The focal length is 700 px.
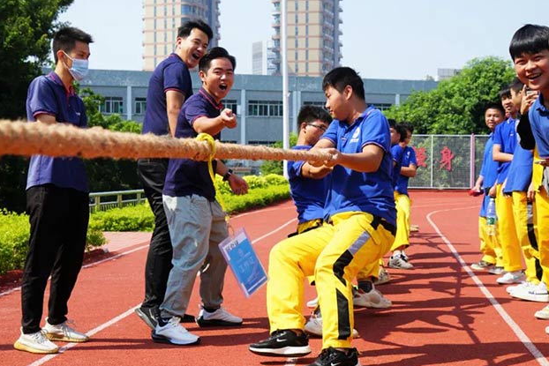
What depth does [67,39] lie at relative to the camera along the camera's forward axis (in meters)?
5.02

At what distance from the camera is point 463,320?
230 inches

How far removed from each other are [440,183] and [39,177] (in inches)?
1087

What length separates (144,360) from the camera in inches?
181

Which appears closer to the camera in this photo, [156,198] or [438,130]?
[156,198]

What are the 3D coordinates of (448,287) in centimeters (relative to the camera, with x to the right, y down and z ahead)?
(188, 112, 756)

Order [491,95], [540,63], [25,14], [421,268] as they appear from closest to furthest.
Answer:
[540,63] < [421,268] < [25,14] < [491,95]

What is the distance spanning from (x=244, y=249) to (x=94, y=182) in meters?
21.0

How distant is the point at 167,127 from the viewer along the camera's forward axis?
5.49 meters

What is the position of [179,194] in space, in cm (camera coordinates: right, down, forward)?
(-67, 8, 496)

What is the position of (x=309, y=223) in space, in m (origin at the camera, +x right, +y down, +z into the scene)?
(0.29, 0.34, 5.93)

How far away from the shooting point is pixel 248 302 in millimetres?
6732

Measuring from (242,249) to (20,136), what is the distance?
8.97 feet

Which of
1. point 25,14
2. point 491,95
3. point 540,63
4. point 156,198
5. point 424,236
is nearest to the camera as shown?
point 540,63

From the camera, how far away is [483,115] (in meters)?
34.7

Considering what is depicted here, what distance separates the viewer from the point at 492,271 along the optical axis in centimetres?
846

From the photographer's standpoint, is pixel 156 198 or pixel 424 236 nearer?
pixel 156 198

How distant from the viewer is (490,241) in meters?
8.64

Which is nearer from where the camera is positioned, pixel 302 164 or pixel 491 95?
pixel 302 164

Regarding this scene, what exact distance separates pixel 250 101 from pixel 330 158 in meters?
54.9

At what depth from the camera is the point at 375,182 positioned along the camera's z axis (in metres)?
4.70

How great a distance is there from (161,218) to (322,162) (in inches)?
63.4

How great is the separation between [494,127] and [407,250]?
3348 mm
